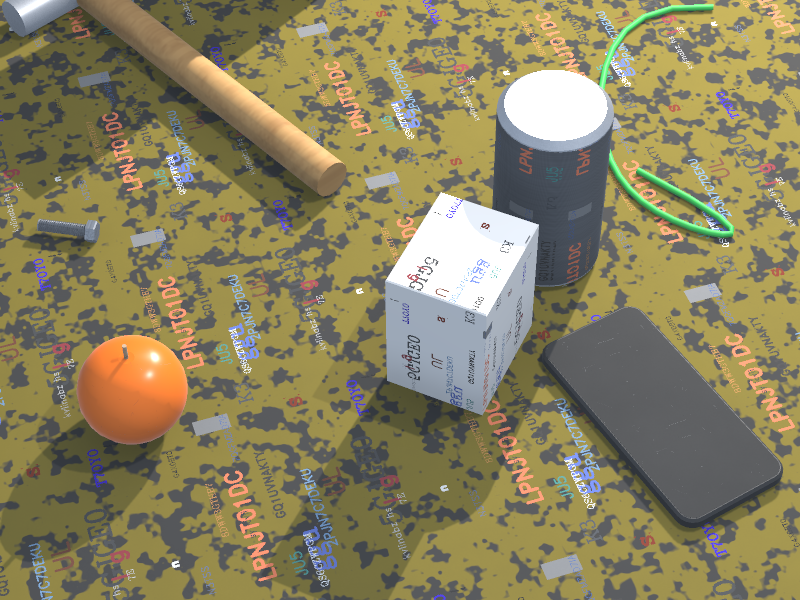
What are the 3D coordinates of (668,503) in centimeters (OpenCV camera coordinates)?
(14.6, 11.0, 101.1)

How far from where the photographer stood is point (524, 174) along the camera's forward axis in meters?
1.053

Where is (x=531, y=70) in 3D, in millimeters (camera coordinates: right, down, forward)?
(88, -154, 1249)

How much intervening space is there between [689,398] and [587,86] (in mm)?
186

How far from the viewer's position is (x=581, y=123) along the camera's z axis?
40.94 inches

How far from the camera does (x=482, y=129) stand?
3.976 ft

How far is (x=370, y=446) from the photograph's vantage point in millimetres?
1046

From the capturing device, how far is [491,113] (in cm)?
122.2

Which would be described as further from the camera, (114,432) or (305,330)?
(305,330)

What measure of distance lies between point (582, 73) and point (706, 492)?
1.143 feet

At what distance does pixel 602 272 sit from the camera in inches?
44.50

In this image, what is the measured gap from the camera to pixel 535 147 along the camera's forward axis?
40.67 inches

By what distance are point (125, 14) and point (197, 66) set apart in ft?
0.243

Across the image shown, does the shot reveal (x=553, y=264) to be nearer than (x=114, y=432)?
No

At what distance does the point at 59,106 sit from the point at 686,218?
1.363 ft

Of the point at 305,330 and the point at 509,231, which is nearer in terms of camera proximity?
the point at 509,231

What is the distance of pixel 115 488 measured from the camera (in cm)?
102.9
